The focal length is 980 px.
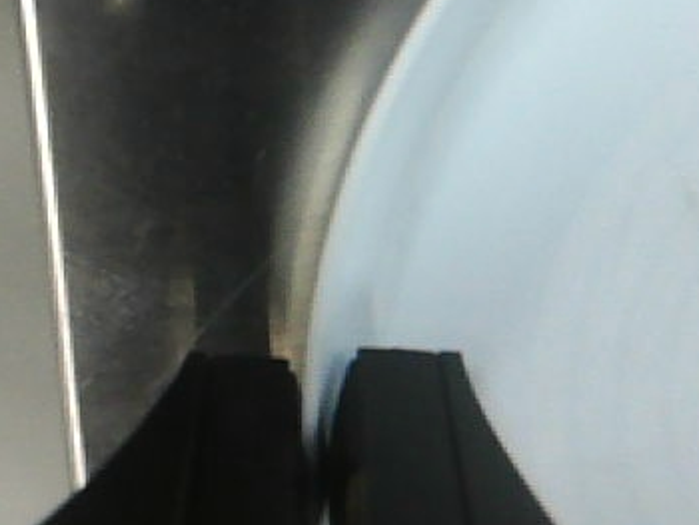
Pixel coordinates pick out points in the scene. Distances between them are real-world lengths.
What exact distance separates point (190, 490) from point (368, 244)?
56mm

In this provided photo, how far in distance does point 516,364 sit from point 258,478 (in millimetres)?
59

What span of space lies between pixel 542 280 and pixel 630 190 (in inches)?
0.68

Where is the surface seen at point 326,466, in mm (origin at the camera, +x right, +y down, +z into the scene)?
(-3, 23, 112)

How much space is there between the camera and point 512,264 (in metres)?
0.140

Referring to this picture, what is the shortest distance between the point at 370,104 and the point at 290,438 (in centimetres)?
5.3

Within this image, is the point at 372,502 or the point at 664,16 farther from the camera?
the point at 664,16

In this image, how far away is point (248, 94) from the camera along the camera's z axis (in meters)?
0.133

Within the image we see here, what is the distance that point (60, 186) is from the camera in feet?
0.442

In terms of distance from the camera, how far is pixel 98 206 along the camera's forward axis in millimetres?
135

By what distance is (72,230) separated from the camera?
13.6 cm

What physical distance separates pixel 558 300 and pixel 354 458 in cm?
5.4

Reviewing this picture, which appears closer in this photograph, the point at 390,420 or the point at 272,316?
the point at 390,420

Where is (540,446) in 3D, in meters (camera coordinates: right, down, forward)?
(0.027, 0.026, 0.146)

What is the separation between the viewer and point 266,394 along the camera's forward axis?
0.107 meters

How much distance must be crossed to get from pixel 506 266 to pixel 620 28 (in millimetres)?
35

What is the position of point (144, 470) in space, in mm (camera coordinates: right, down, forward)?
(-19, 19, 90)

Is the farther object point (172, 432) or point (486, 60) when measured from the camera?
point (486, 60)

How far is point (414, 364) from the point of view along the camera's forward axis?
4.56 inches

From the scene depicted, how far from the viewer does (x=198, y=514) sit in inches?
3.42

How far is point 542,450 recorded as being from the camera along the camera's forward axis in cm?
14.7
